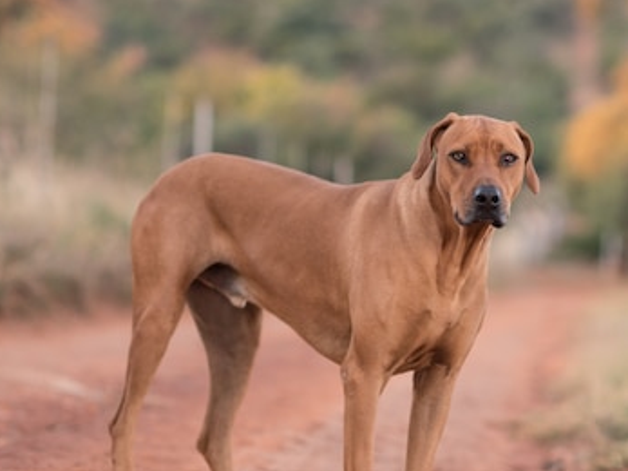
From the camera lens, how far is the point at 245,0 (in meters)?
64.2

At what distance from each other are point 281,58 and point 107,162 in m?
40.5

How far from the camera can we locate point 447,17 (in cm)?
7147

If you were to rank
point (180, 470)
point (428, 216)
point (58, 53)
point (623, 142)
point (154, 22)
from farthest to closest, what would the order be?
point (154, 22)
point (623, 142)
point (58, 53)
point (180, 470)
point (428, 216)

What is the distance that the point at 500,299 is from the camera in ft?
98.2

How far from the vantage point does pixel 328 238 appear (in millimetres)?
5579

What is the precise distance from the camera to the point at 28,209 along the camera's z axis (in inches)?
592

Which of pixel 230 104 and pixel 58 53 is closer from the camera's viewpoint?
pixel 58 53

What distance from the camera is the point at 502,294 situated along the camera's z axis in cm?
3235

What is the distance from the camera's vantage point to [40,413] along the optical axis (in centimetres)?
798

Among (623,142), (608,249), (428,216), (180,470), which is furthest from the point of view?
(608,249)

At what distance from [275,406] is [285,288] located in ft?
12.0

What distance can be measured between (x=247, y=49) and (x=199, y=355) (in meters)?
49.7

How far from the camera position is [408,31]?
6615 centimetres

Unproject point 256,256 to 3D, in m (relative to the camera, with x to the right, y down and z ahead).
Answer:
(-0.27, 0.10, 5.79)

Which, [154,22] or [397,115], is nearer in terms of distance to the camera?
[397,115]

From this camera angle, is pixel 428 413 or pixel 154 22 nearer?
pixel 428 413

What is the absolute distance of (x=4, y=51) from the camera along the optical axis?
24500mm

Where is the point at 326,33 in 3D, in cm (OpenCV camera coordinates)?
(65, -1027, 6421)

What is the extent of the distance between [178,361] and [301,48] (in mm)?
51680

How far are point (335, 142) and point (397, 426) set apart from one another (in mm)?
24034

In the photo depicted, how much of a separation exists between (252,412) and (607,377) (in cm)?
383

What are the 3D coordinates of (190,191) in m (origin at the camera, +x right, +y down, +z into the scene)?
(-0.58, -0.21, 5.99)
